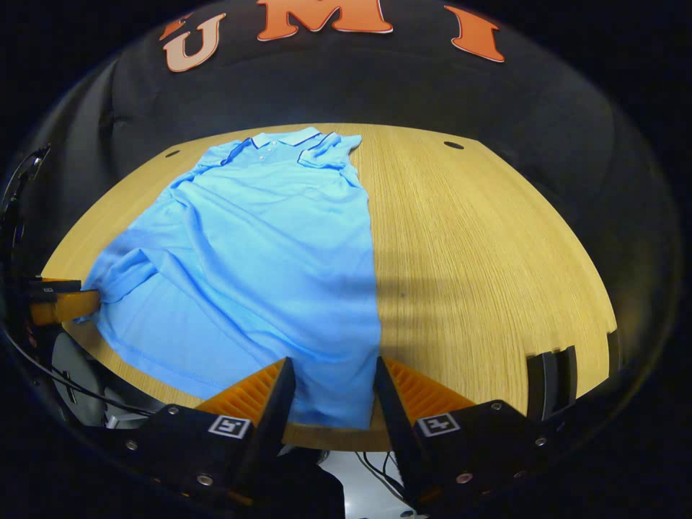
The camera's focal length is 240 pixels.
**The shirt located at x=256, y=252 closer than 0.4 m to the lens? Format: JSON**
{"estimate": true}

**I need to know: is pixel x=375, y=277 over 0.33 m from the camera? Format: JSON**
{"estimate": false}

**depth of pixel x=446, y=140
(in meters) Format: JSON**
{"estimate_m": 0.503}

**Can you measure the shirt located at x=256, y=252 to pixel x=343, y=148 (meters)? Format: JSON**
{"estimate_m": 0.306}

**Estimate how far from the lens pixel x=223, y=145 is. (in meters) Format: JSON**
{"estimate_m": 0.442}

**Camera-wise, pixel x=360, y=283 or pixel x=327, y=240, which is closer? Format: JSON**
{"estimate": "pixel x=360, y=283"}

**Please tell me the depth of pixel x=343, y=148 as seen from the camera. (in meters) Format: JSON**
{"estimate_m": 0.386}

